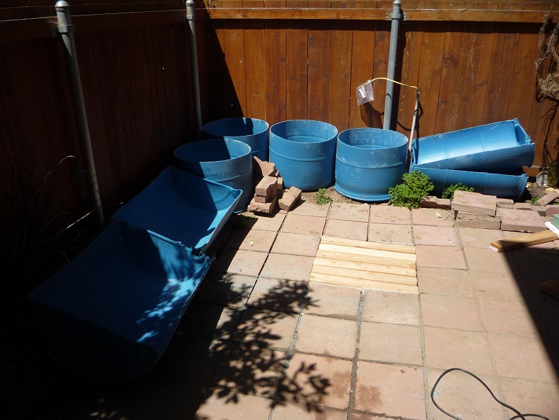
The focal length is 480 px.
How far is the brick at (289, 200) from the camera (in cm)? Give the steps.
Edges: (297, 187), (281, 209)
Real size ≈ 21.5 cm
Apparent size = √((297 - 281)² + (209 - 187)²) = 27 px
Depth = focal length × real size / apparent size = 480 × 21.5 / 27 = 382.2 cm
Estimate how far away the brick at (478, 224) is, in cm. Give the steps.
Edges: (456, 223), (500, 225)
Real size ≈ 32.6 cm
Apparent size = √((500 - 456)² + (225 - 223)²) = 44 px
Depth = focal length × real size / apparent size = 480 × 32.6 / 44 = 355.6 cm
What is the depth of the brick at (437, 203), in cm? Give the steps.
Edges: (421, 201), (450, 203)
Real size ≈ 23.0 cm
Apparent size = √((450 - 421)² + (203 - 201)²) = 29 px
Depth = focal length × real size / apparent size = 480 × 23.0 / 29 = 380.7 cm
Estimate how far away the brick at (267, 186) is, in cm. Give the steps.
Edges: (267, 176), (267, 199)
Real size ≈ 18.8 cm
Apparent size = 199 - 176 = 23 px
Depth = focal length × real size / apparent size = 480 × 18.8 / 23 = 392.3 cm
